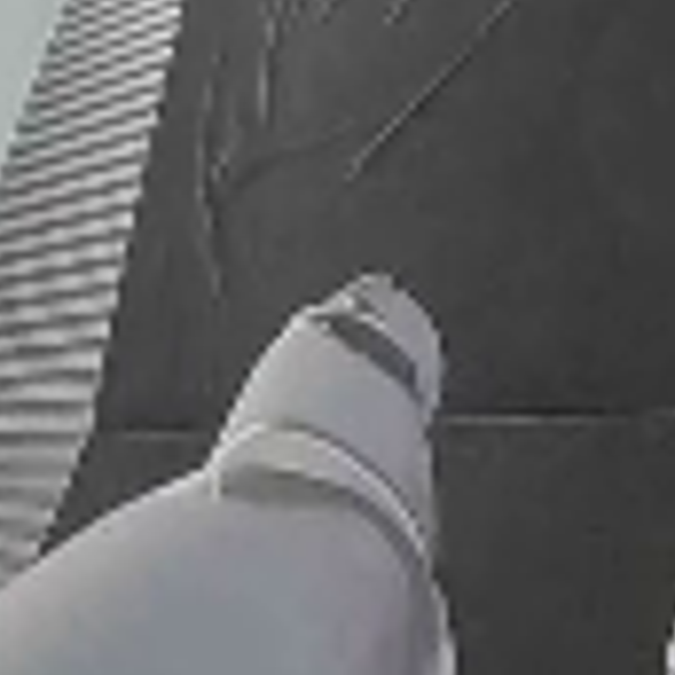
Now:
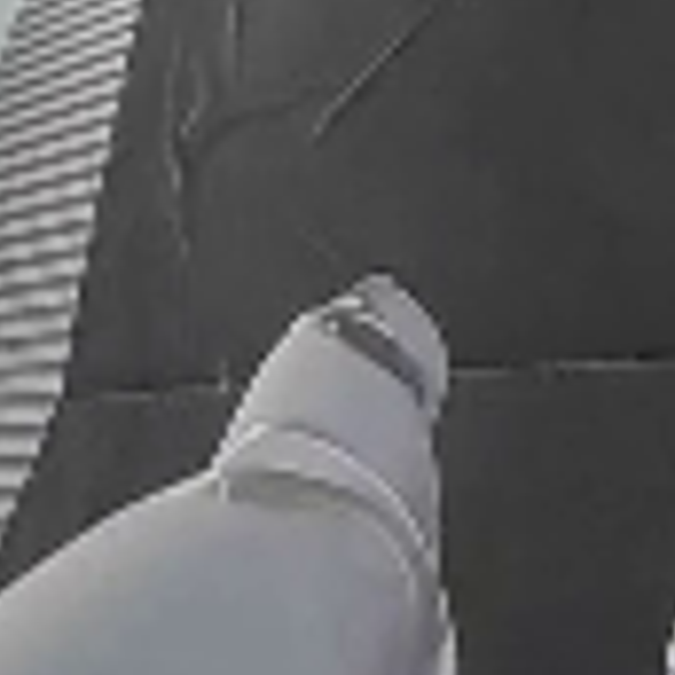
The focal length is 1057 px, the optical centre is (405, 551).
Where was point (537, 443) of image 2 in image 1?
[572, 493]
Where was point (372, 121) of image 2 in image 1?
[407, 164]
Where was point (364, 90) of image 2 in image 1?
[399, 132]
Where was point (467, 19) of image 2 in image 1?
[503, 63]
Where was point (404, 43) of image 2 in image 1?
[439, 85]
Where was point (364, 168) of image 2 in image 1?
[399, 211]
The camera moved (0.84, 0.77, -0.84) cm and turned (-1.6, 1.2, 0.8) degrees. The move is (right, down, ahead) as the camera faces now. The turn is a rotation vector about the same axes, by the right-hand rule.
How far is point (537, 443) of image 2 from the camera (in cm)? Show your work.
Match in image 1: (572, 493)
Lens distortion: too large to triangulate
Depth by eye ≈ 87.9 cm
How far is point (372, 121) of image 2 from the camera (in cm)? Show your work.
Match in image 1: (407, 164)
Lens distortion: too large to triangulate
Depth by eye ≈ 109.4 cm
